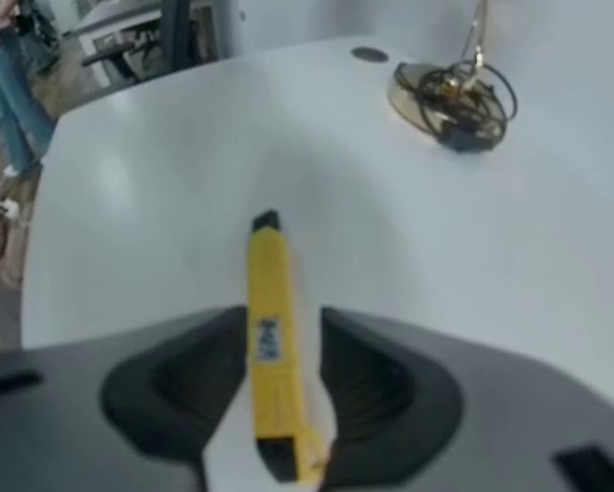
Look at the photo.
What distance is the spot at column 183, row 123 from the camera at?
Close to 23.6 centimeters.
What distance is the spot at column 485, row 136 from the camera at?
Close to 22.1 centimeters.
What distance is the spot at column 376, row 259 from the camera at?
Close to 18.5 centimeters.
